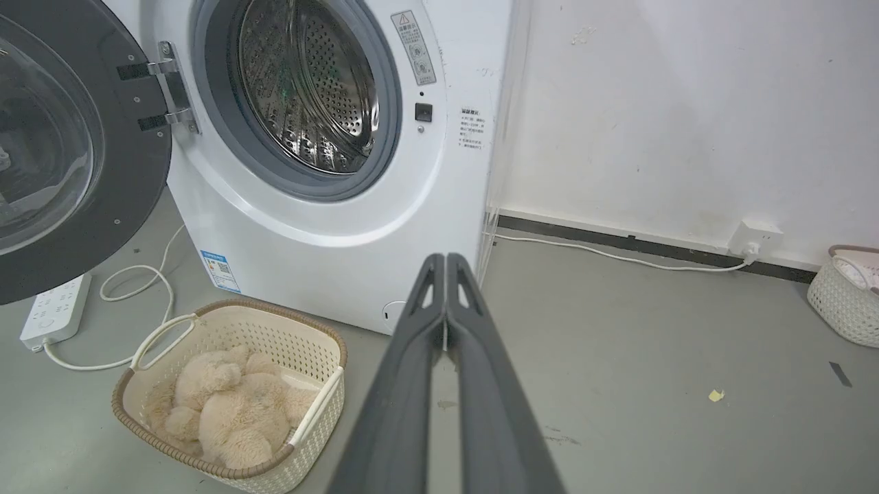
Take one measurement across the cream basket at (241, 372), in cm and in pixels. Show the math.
True size ≈ 25.3 cm
Endpoints: (196, 468), (273, 306)
Apparent size = √((273 − 196)² + (468 − 306)²) = 179 px
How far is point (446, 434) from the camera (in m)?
0.565
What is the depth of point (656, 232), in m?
0.948
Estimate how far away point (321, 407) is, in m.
0.443
